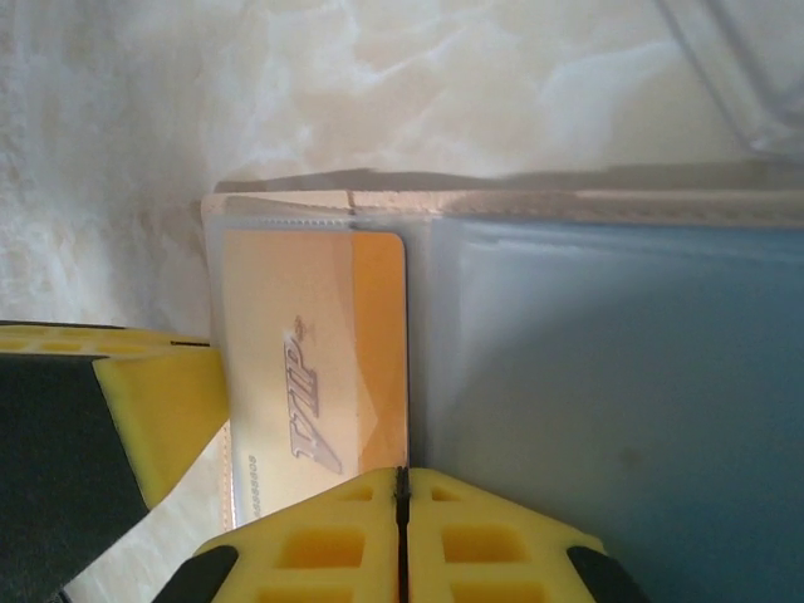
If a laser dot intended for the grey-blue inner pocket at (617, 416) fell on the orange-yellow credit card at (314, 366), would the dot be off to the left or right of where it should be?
left
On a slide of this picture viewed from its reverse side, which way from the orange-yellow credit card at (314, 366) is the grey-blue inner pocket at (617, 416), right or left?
left
